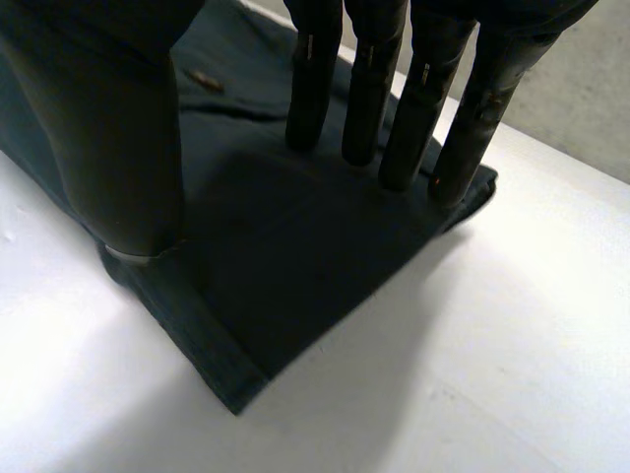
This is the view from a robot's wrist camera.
<question>How far does the camera sit from the spot at column 605, row 104 (meters)?</question>
<answer>Approx. 0.514m.</answer>
<question>How far does the camera sit from the spot at column 513, row 132 (meters)?</question>
<answer>Approx. 0.558m.</answer>
<question>How far does the camera sit from the spot at column 526, row 111 (meters)?</question>
<answer>Approx. 0.568m.</answer>
<question>How far does the camera sit from the spot at column 559, row 40 (meters)?</question>
<answer>Approx. 0.518m.</answer>
